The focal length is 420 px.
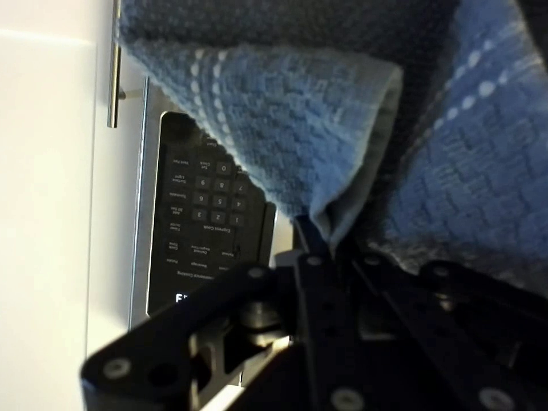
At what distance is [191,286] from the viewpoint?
0.507 m

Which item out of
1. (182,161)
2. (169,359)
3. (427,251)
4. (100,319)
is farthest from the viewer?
(100,319)

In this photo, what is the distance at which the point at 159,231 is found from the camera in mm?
494

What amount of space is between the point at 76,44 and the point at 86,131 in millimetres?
105

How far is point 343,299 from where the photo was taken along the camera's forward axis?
10.3cm

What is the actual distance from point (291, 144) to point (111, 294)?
1.739ft

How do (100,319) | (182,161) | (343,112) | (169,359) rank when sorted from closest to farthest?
1. (169,359)
2. (343,112)
3. (182,161)
4. (100,319)

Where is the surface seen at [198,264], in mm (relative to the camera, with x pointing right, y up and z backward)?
(-91, -71, -500)

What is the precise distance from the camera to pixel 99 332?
1.975 ft

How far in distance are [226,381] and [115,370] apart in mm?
39

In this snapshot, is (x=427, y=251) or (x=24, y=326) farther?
(x=24, y=326)

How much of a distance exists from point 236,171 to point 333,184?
345 mm

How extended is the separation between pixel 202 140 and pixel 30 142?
0.814 ft

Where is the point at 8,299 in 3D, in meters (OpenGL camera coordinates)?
(-0.390, -0.138, -0.590)

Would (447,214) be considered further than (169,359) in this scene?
Yes

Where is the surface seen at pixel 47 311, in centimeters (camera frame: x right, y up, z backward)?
(-33.2, -15.7, -59.5)

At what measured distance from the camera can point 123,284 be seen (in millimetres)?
582

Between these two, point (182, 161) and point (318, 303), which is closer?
point (318, 303)

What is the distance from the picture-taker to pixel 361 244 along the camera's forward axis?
15.1 cm

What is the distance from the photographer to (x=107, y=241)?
56.7cm

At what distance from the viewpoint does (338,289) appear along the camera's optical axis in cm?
10.7

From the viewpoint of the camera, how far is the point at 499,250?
0.132m
